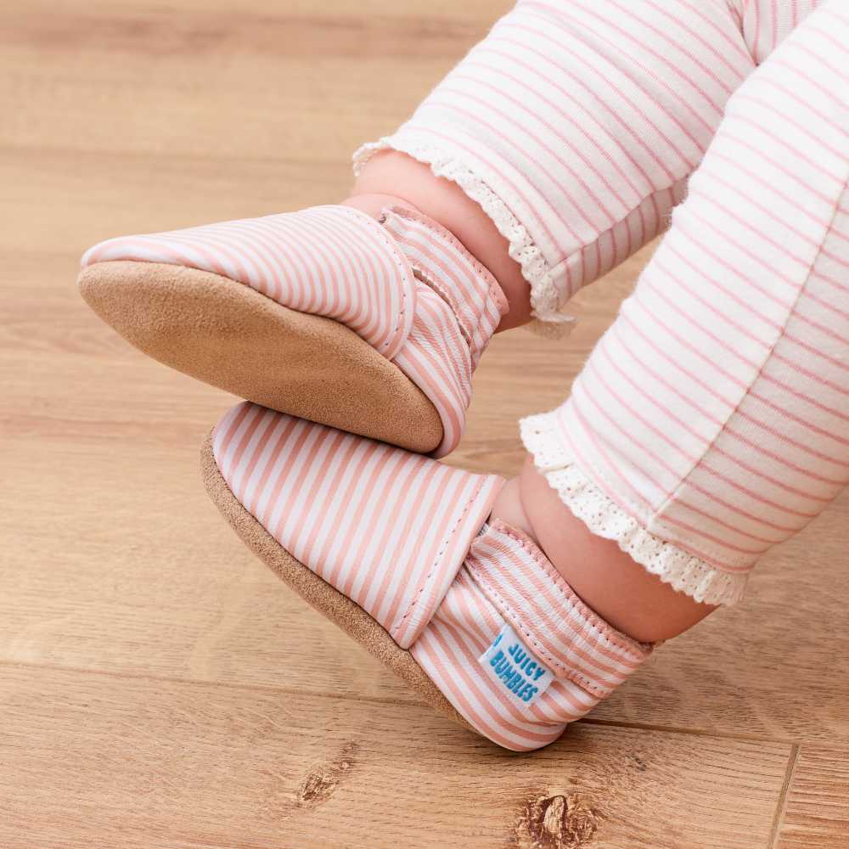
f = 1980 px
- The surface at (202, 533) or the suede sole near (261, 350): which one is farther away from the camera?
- The surface at (202, 533)
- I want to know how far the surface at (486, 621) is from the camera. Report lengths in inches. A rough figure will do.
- 20 in
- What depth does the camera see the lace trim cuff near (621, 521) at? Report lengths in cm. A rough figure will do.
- 48 cm
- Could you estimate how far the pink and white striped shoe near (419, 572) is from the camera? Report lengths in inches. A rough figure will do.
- 20 in
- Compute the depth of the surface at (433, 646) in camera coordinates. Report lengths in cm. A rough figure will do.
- 51 cm
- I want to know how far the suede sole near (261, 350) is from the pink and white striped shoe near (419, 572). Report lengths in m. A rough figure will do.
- 0.07 m
